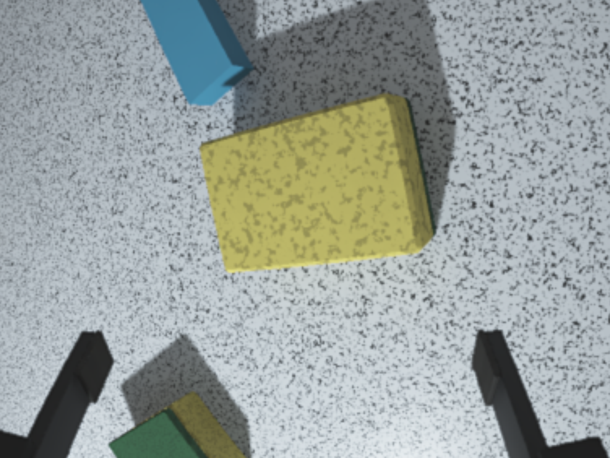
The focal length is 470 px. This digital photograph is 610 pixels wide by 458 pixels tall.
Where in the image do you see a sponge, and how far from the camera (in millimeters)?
(320, 187), 195 millimeters

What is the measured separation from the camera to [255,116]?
23.7 cm

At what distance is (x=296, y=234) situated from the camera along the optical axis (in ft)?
0.672

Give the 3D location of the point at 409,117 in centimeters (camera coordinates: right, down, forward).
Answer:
(4.4, -4.7, 19.2)

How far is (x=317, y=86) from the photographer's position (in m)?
0.218

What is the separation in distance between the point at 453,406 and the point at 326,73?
176 millimetres

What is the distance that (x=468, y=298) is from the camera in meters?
0.205

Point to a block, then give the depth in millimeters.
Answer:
(192, 28), 223 millimeters

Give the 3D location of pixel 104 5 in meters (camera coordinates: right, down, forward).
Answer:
(-0.141, -0.148, 0.279)

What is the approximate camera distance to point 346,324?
0.778ft

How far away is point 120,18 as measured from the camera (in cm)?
27.3

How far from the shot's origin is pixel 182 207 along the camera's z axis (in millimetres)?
273

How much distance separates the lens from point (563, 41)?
162 mm
